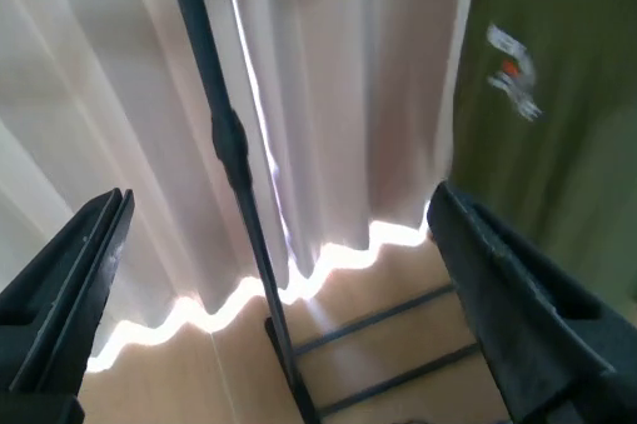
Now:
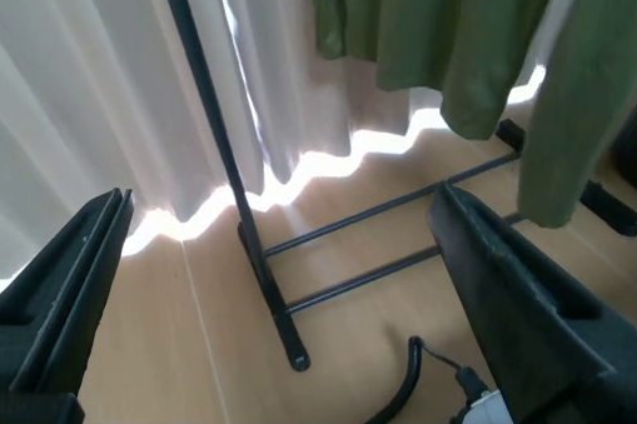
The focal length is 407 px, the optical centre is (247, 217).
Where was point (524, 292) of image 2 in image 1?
on the gripper
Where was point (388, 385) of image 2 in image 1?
out of view
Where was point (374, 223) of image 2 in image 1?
[394, 323]
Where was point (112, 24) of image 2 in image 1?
[167, 178]
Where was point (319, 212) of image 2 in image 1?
[342, 307]
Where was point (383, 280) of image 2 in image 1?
[404, 385]
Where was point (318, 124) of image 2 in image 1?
[343, 230]
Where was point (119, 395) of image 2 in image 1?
out of view
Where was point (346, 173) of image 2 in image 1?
[365, 264]
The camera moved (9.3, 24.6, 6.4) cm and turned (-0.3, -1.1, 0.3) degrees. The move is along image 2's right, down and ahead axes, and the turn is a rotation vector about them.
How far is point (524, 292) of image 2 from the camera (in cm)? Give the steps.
Match in image 1: it moves with the camera, so can't triangulate
Depth by eye ≈ 12.4 cm
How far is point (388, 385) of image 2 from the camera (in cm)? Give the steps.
Match in image 1: out of view, so can't triangulate
Depth by eye ≈ 73.1 cm
